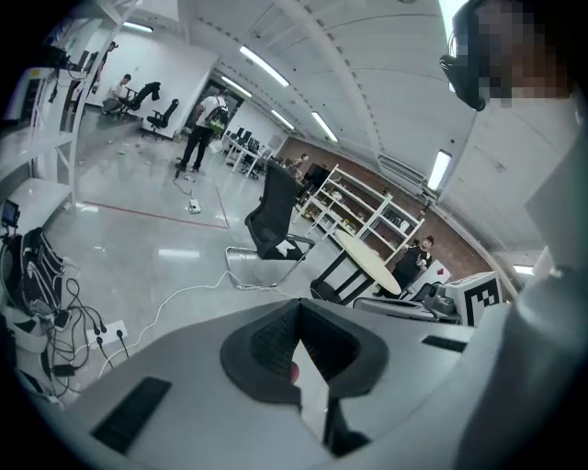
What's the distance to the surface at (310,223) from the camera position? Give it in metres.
4.311m
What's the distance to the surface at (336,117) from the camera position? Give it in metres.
3.050m
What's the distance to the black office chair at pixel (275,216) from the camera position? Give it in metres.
1.009m
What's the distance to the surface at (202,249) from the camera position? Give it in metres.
1.151m
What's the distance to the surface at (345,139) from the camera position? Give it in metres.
3.847m
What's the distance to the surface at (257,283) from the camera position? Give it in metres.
1.254m
